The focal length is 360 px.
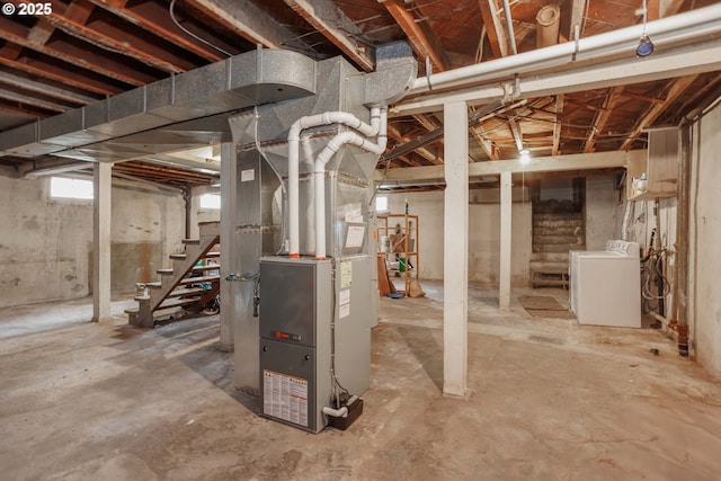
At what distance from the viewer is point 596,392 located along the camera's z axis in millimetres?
2736

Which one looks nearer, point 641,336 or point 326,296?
point 326,296

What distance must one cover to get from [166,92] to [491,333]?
4.11 metres

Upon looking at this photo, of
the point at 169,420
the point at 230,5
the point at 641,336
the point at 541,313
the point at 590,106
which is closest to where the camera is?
the point at 230,5

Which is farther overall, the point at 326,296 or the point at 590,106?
the point at 590,106

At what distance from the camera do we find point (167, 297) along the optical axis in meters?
4.60

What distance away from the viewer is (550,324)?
477 centimetres

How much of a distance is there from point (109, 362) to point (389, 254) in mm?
4940

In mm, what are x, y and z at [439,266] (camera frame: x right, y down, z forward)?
(2040, 666, 9281)

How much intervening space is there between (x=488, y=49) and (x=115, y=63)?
2760 mm

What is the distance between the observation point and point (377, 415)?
2.40m

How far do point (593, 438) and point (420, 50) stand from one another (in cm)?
258

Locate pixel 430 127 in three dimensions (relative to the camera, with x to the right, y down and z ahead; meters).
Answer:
(0.79, -1.26, 4.04)

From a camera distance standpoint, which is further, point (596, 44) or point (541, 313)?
point (541, 313)

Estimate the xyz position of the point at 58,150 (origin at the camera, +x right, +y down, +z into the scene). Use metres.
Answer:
(-3.43, -1.02, 4.10)

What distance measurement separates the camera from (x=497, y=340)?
4070 mm

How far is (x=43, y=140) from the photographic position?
12.2ft

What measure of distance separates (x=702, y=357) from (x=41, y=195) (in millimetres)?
9238

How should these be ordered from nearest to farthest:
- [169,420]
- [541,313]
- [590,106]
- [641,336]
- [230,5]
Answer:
[230,5]
[169,420]
[590,106]
[641,336]
[541,313]

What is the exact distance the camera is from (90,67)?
2555 millimetres

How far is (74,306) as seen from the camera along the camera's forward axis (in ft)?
19.2

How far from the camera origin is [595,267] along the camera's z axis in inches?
186

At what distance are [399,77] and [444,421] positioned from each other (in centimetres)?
226
